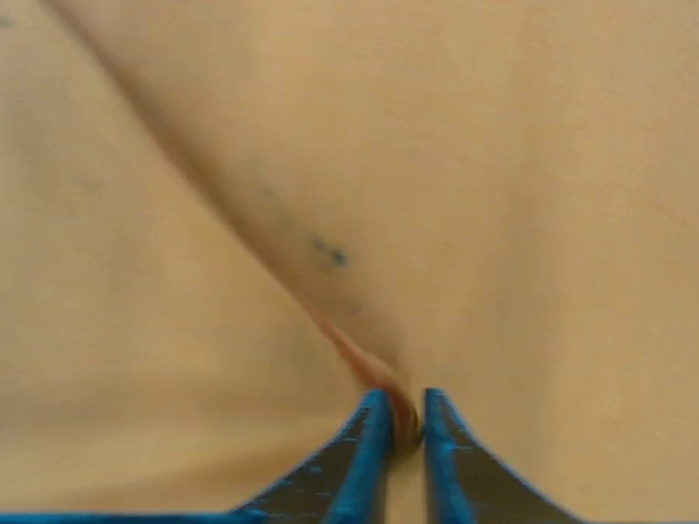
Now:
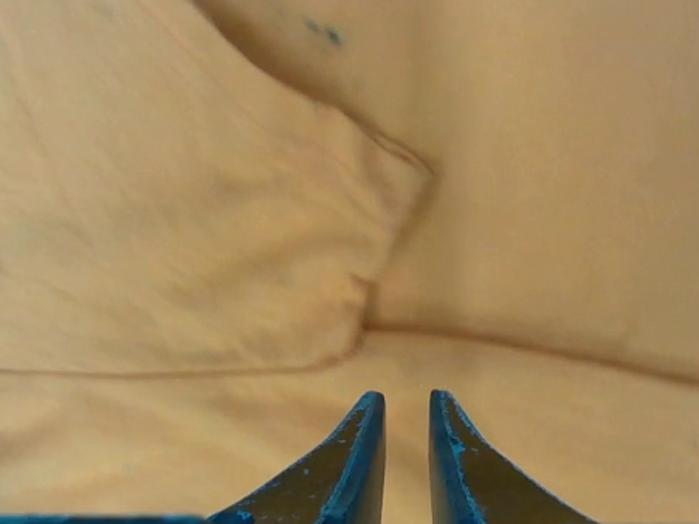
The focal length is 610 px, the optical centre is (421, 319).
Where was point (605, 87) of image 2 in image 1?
[584, 347]
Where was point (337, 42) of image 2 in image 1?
[340, 262]
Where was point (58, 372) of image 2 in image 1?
out of view
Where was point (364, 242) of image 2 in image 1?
hidden
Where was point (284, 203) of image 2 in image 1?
[251, 414]
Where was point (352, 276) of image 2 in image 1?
hidden
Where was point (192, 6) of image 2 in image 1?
[189, 194]
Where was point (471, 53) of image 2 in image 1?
[472, 297]
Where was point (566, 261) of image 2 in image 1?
hidden
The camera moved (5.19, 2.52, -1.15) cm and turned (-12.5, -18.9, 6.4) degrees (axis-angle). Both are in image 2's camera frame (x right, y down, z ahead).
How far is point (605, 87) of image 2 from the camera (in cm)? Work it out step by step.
In image 1: (584, 347)
Lens distortion: small
Without the rotation = (584, 347) rotated by (12.5, 18.9, -6.4) degrees = (831, 170)
Shift in x = 831 - 605 = 226 px
Pixels from centre = 831 - 421 = 410 px
Depth = (focal length × move right - pixels from centre × move ahead) / shift = (610 × 5.19 - 410 × (-1.15)) / 226 = (3165.9 - (-471.5)) / 226 = 3637.4 / 226 = 16.1 cm
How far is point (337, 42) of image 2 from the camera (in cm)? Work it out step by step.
In image 1: (340, 262)
Lens distortion: small
Without the rotation = (340, 262) rotated by (12.5, 18.9, -6.4) degrees = (530, 119)
Shift in x = 530 - 337 = 193 px
Pixels from centre = 530 - 421 = 109 px
Depth = (focal length × move right - pixels from centre × move ahead) / shift = (610 × 5.19 - 109 × (-1.15)) / 193 = (3165.9 - (-125.35)) / 193 = 3291.25 / 193 = 17.1 cm
